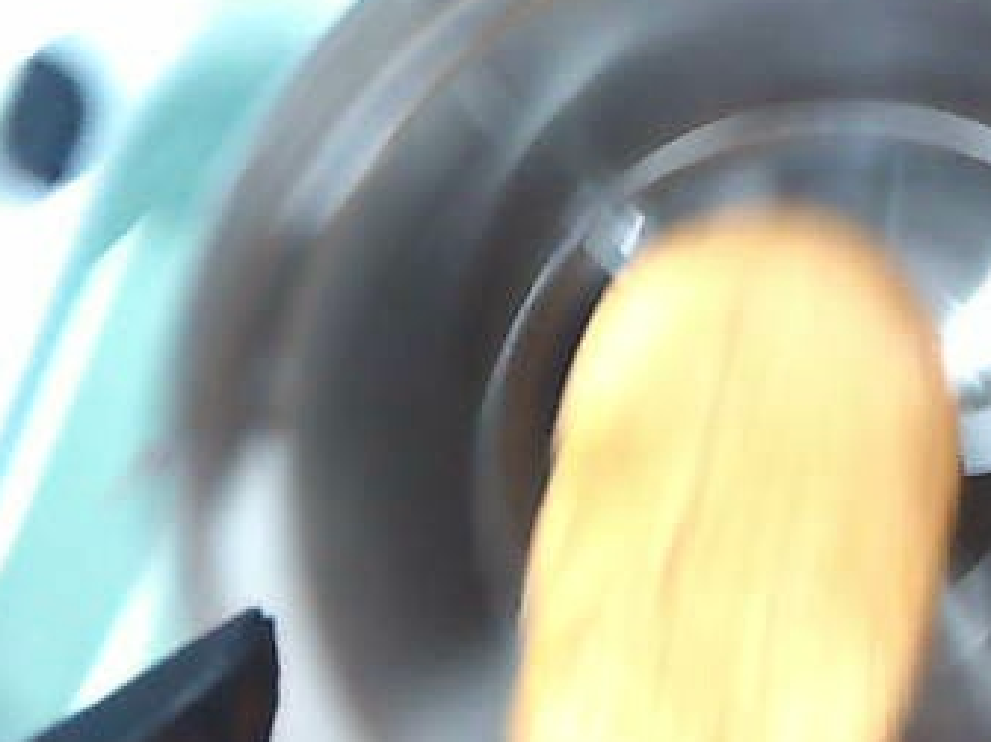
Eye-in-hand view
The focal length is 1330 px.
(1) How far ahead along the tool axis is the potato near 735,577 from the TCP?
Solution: 3.1 centimetres
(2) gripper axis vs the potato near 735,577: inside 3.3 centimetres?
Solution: Yes
